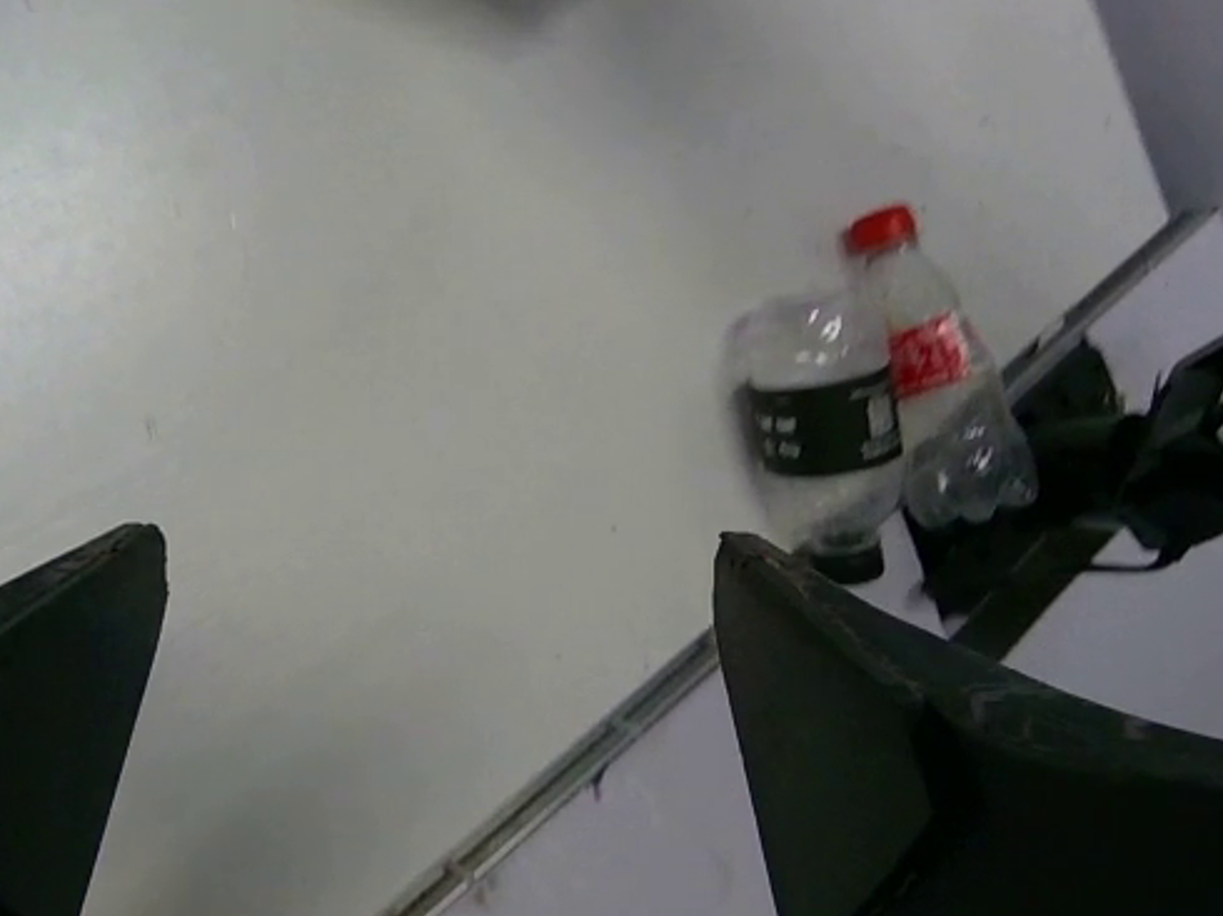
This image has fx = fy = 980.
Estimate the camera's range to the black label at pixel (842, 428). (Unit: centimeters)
42
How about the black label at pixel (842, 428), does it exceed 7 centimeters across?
No
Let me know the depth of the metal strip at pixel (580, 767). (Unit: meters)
0.42
